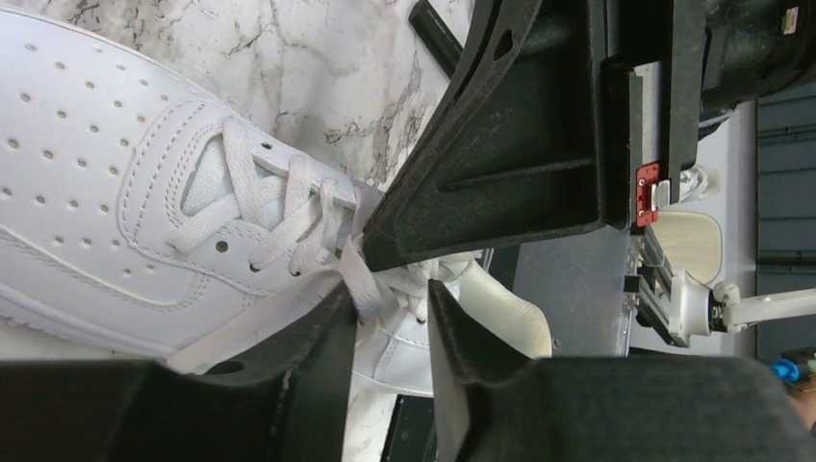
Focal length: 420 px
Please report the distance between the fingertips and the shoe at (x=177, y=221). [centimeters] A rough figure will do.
7 centimeters.
